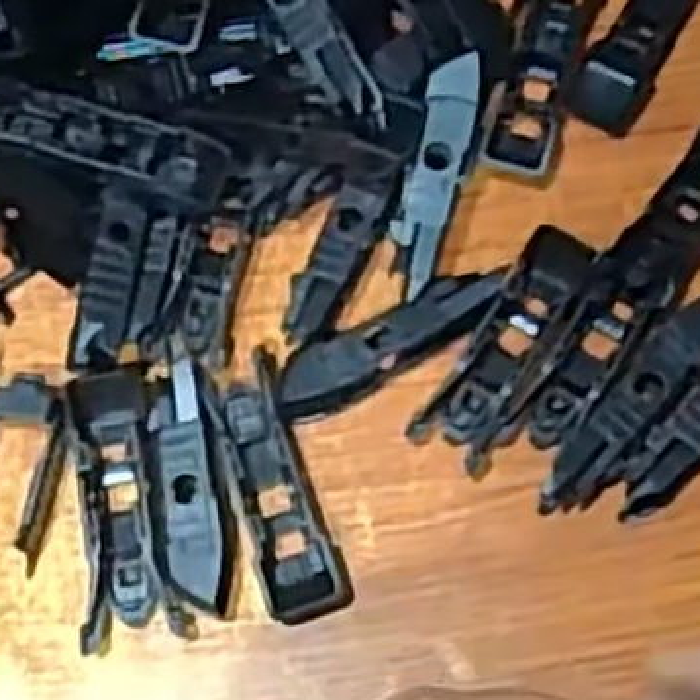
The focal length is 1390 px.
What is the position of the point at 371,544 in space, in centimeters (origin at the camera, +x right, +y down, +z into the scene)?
(0.5, 4.8, 34.8)

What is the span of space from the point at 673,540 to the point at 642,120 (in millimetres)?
119

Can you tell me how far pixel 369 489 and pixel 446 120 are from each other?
0.096 m

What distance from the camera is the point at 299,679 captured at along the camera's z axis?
13.22 inches

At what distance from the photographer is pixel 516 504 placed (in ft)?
1.145

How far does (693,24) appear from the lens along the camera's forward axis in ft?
1.313

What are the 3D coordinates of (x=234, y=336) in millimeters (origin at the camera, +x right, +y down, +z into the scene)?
(-30, -4, 366)

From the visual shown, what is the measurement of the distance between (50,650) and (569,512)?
132mm

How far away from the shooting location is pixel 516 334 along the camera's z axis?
36.2 cm

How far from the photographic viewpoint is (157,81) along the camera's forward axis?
1.189 ft

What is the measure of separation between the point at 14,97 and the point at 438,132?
0.110 m

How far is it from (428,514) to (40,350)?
0.364 feet

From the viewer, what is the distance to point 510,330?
362mm

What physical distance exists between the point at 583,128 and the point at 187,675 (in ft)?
0.592

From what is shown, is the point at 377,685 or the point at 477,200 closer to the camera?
the point at 377,685

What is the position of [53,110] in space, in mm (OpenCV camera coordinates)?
(-76, -62, 362)

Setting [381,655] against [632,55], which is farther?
[632,55]

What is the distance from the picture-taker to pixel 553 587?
13.48 inches

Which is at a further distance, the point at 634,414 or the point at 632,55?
the point at 632,55

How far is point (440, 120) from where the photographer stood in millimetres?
356

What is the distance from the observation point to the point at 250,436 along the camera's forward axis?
355 mm
